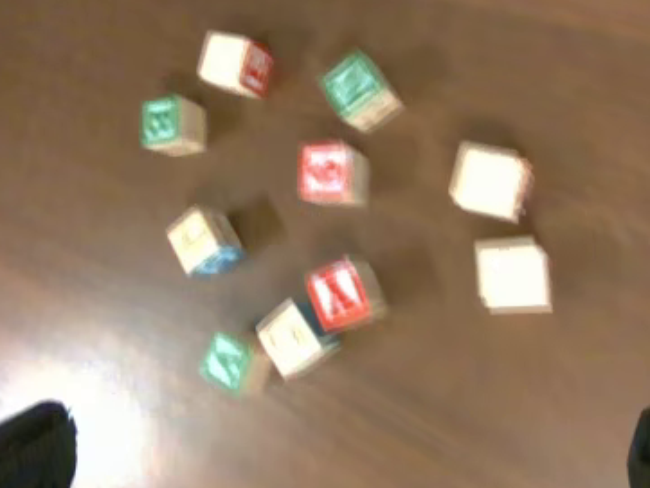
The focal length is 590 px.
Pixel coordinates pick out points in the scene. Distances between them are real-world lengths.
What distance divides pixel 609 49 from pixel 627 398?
188mm

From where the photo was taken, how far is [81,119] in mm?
467

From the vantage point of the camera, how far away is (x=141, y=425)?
0.42 metres

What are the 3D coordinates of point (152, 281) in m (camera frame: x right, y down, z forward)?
(-0.123, 0.027, 0.426)

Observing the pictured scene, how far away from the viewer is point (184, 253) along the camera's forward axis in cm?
37.9

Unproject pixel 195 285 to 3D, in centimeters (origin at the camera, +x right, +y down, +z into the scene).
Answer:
(-8.9, 2.8, 41.0)

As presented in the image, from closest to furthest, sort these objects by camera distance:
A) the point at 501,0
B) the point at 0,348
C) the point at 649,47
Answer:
the point at 649,47 → the point at 501,0 → the point at 0,348

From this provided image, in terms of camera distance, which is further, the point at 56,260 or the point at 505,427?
the point at 56,260

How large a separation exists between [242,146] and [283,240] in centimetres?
7.4

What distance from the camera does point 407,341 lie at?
13.65 inches

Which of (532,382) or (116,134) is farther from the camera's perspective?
(116,134)

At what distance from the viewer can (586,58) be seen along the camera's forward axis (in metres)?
0.32

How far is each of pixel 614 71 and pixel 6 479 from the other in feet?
1.09

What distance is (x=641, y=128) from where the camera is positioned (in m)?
0.30

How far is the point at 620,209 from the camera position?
30.5cm

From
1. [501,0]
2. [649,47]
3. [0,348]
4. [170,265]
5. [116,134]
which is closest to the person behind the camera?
[649,47]

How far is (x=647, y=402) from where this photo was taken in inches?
11.56

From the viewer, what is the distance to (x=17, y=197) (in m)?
0.49

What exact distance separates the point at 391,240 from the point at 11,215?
12.94 inches

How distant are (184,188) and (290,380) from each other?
0.511ft

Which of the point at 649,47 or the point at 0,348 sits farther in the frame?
the point at 0,348

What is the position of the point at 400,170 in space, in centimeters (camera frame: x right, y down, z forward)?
(4.7, -4.5, 35.6)

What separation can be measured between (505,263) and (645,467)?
213 millimetres
